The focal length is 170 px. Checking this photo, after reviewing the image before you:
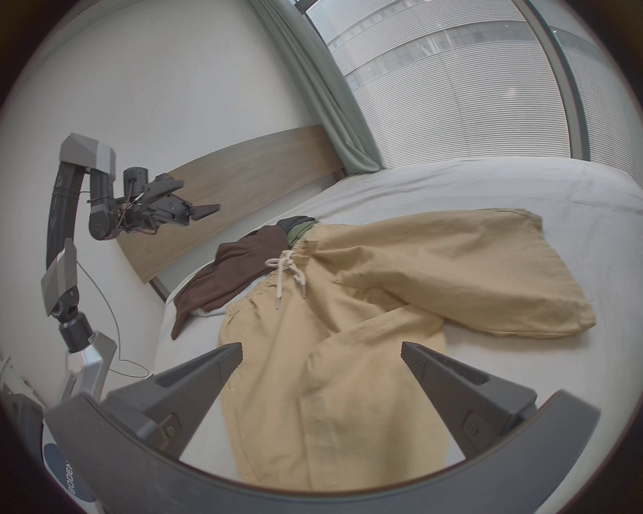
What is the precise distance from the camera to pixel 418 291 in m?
0.151

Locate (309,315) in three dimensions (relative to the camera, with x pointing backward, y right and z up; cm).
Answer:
(-22.7, -1.5, -7.8)

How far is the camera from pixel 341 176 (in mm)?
1313

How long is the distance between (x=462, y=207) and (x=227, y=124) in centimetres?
116.8

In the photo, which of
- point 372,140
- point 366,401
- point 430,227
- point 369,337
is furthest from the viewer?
point 372,140

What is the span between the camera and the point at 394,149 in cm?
104.3

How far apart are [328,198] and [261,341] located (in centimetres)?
74.1

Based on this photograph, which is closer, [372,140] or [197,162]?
[197,162]

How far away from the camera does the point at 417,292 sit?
0.153 m

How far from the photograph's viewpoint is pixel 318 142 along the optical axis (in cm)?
113.3

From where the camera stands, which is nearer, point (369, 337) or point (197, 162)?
point (369, 337)

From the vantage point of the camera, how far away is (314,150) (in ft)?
3.672

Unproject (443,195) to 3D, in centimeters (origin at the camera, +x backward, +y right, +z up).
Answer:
(-38.3, 32.5, 16.2)

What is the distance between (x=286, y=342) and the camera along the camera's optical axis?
0.202 m

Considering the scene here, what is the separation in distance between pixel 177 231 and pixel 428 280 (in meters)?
0.942

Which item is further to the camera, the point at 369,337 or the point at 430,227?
the point at 430,227

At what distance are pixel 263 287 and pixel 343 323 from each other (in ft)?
0.621

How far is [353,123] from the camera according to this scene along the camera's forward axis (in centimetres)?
97.9

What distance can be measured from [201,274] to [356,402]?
1.681 feet

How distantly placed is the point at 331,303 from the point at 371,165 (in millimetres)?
1178

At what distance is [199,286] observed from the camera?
1.346 feet

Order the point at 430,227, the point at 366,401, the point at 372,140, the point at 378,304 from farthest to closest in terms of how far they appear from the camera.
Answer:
1. the point at 372,140
2. the point at 430,227
3. the point at 378,304
4. the point at 366,401

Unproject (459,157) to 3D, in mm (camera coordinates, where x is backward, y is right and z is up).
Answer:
(-774, 837, 597)
